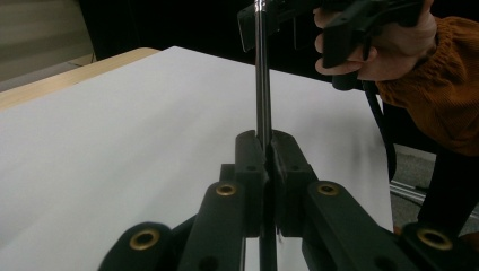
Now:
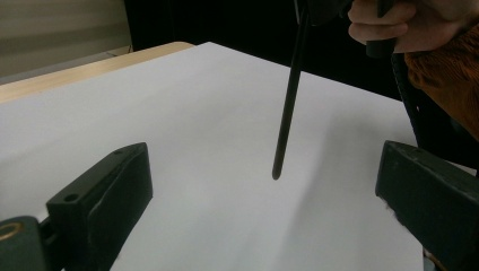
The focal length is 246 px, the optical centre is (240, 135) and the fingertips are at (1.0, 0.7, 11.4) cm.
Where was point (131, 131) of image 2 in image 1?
[98, 148]
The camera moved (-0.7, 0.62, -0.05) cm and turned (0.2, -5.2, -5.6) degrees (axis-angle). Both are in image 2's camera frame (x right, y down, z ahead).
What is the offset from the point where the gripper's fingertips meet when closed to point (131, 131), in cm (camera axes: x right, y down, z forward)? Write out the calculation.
In image 1: (98, 148)
Lens distortion: small
Corrected for the turn = (98, 148) rotated by (-0.2, 5.2, 5.6) degrees = (126, 136)
Parallax in x = 126 − 131 = -5 px, too small to triangulate
Depth by eye ≈ 30.5 cm
Right of the camera = (x − centre x) × depth ÷ focal length = (131 − 240) × 30.5 ÷ 246 = -13.5 cm
Down from the camera = (y − centre y) × depth ÷ focal length = (131 − 135) × 30.5 ÷ 246 = -0.5 cm
From the fingertips = (right, down, depth) − fingertips = (-13.5, -0.5, 30.5) − (1.0, 0.7, 11.4) = (-14.5, -1.2, 19.1) cm
Between the fingers? no
